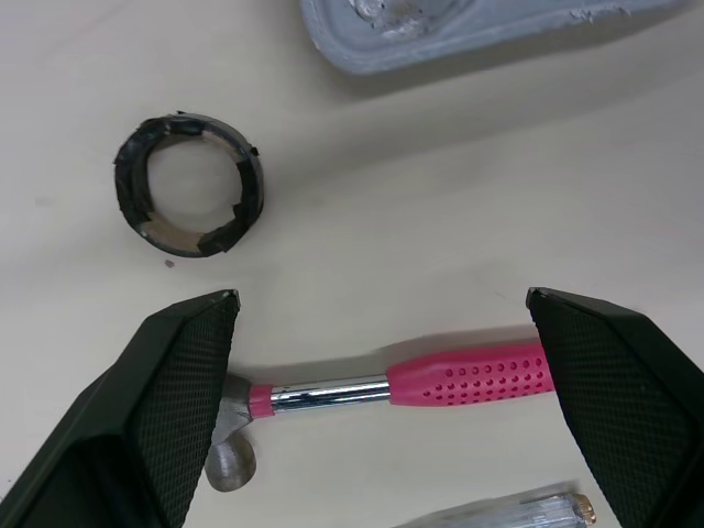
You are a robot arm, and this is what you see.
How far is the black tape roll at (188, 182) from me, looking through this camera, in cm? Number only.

14.4

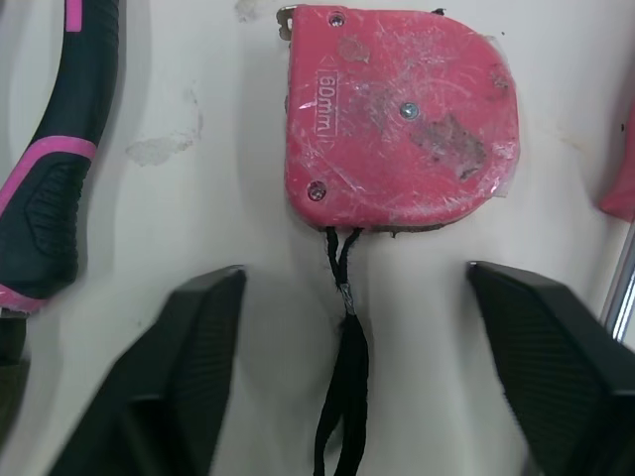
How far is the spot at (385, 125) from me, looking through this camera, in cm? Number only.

9.4

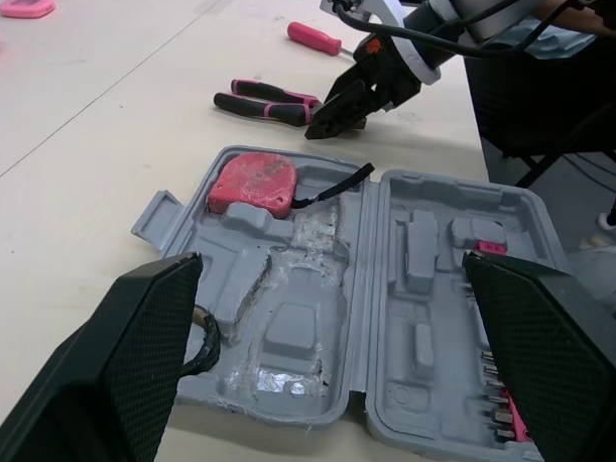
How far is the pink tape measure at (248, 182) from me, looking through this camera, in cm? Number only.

29.5

